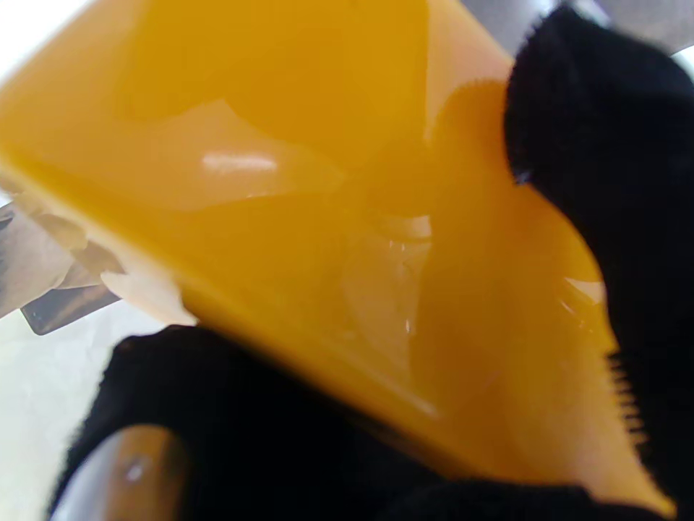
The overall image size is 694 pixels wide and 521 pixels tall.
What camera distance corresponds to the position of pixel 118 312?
0.51 meters

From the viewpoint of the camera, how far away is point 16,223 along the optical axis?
0.50 meters

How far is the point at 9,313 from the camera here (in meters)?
0.50

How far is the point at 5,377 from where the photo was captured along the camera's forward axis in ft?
1.67

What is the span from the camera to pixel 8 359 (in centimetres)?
50.8

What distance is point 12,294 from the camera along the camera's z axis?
1.647 feet

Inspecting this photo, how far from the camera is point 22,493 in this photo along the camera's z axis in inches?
20.53

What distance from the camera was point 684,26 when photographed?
0.49 meters
